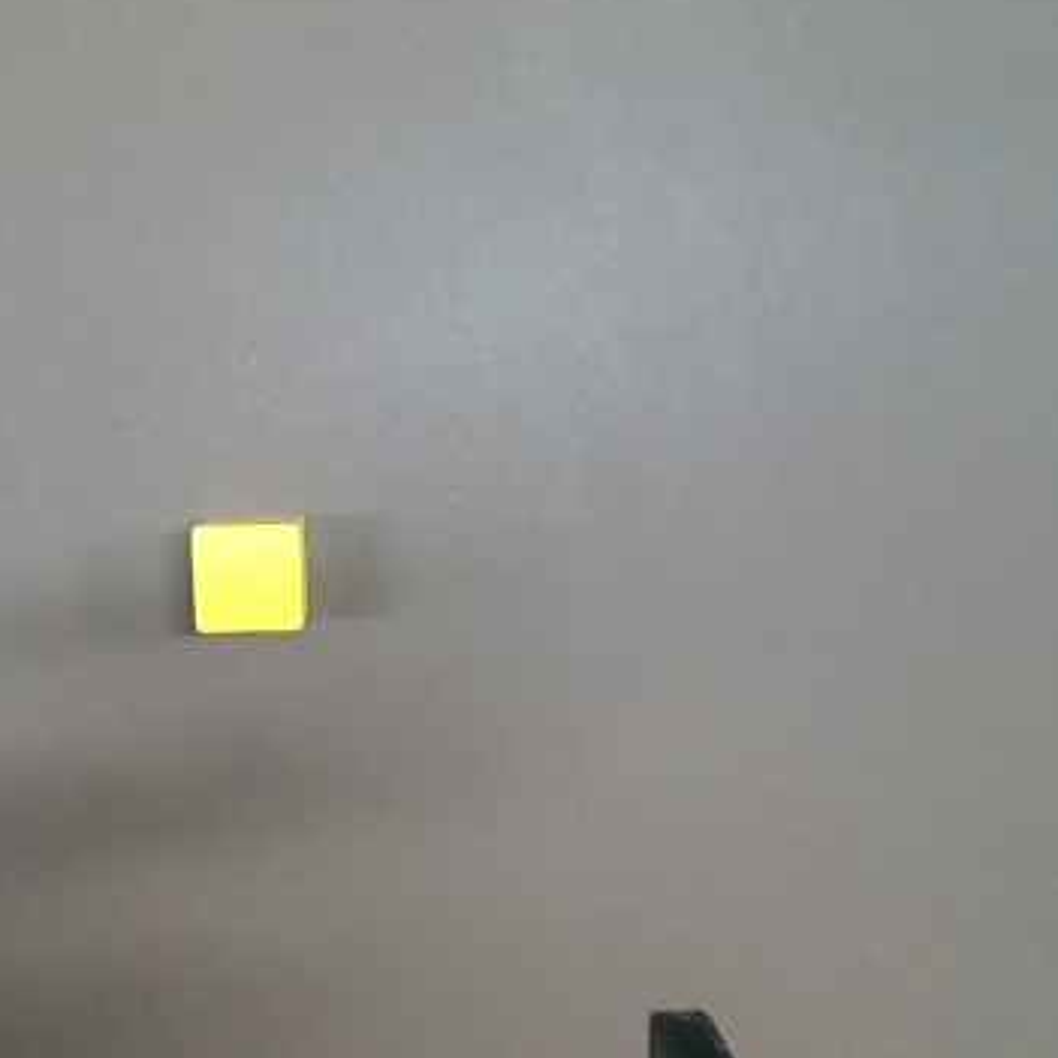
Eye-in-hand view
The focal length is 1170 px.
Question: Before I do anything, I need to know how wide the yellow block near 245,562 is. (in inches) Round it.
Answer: 2 inches

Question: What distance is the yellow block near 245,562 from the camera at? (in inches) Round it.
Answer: 21 inches

